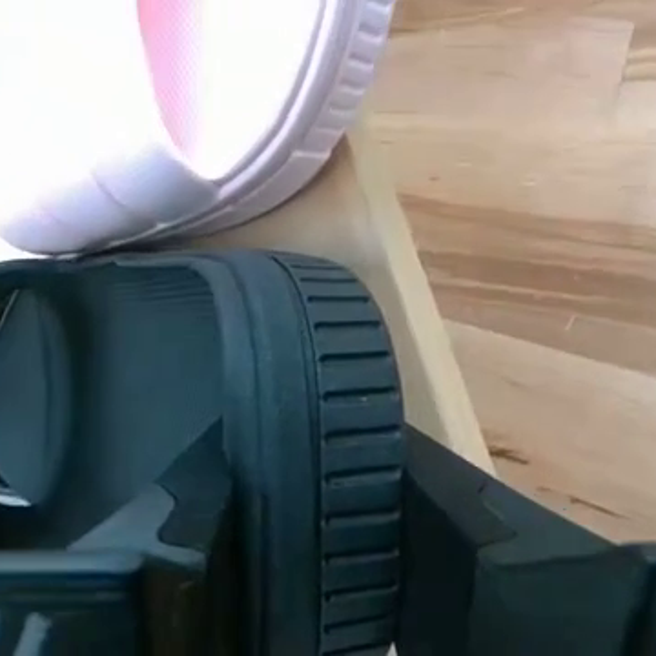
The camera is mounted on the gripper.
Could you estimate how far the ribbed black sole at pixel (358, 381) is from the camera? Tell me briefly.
It's 81 mm away.
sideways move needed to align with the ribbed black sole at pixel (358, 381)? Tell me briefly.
I'd say 4 mm to the right.
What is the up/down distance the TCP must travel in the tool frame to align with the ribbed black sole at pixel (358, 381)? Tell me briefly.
Just 20 mm up.
